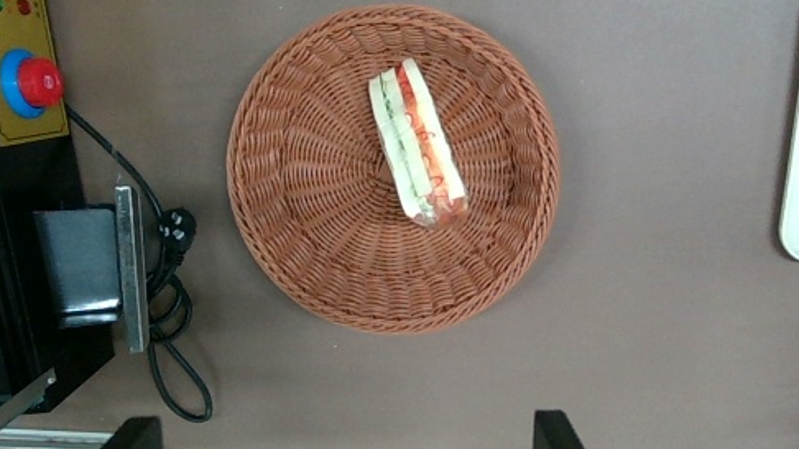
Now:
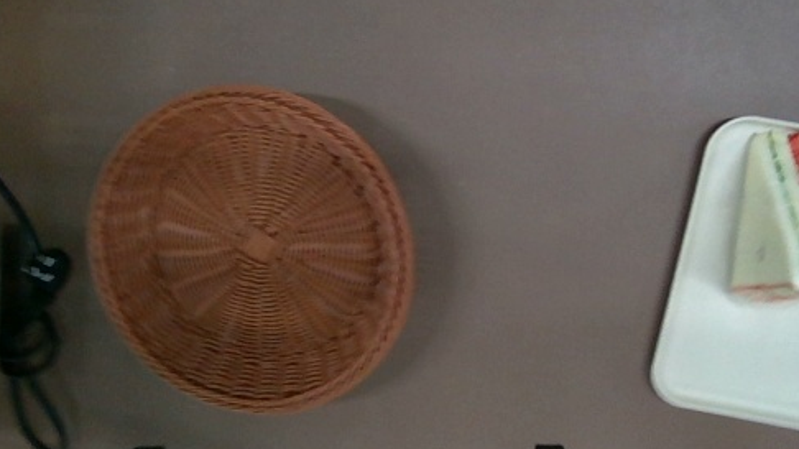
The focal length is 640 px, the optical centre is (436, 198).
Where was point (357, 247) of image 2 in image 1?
[490, 156]
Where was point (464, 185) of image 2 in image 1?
[585, 82]
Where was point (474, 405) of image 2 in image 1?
[614, 296]
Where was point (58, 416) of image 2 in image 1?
[198, 379]
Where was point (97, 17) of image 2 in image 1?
out of view
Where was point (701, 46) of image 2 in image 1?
out of view
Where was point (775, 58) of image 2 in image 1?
out of view
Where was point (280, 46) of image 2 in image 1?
out of view
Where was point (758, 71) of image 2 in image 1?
out of view
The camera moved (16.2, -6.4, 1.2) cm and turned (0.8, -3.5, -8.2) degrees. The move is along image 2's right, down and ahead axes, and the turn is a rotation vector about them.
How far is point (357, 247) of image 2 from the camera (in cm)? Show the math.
In image 1: (490, 156)
Lens distortion: small
With the camera's turn undone = (490, 156) rotated by (-0.8, 3.5, 8.2) degrees = (534, 176)
Shift in x = 534 - 357 = 177 px
Pixels from centre = 534 - 436 = 98 px
Depth = (focal length * move right - pixels from centre * move ahead) / shift = (640 * 16.2 - 98 * 1.2) / 177 = (10368 - 117.6) / 177 = 10250.4 / 177 = 57.9 cm
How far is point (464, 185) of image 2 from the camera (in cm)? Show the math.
In image 1: (585, 82)
Lens distortion: small
With the camera's turn undone = (585, 82) rotated by (-0.8, 3.5, 8.2) degrees = (641, 115)
Shift in x = 641 - 464 = 177 px
Pixels from centre = 641 - 436 = 205 px
Depth = (focal length * move right - pixels from centre * move ahead) / shift = (640 * 16.2 - 205 * 1.2) / 177 = (10368 - 246) / 177 = 10122 / 177 = 57.2 cm
